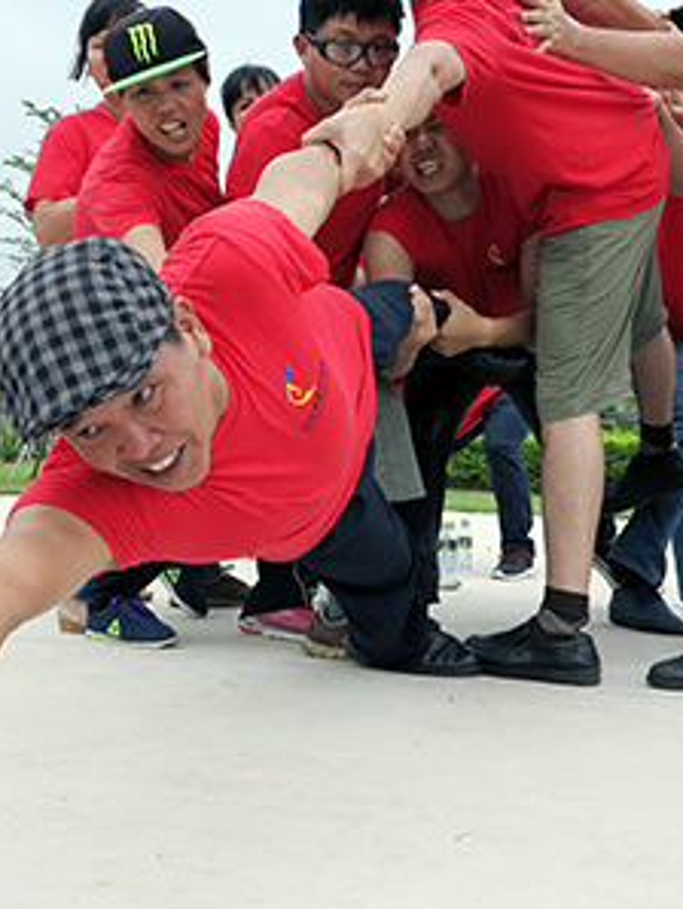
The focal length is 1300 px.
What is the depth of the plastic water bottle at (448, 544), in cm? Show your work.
Edges: (445, 520), (450, 576)
Actual size ≈ 24.2 cm
Size in the image = sqrt((450 - 445)^2 + (576 - 520)^2) = 56 px
Distance from the camera = focal length * actual size / size in the image = 1300 * 24.2 / 56 = 561.8 cm
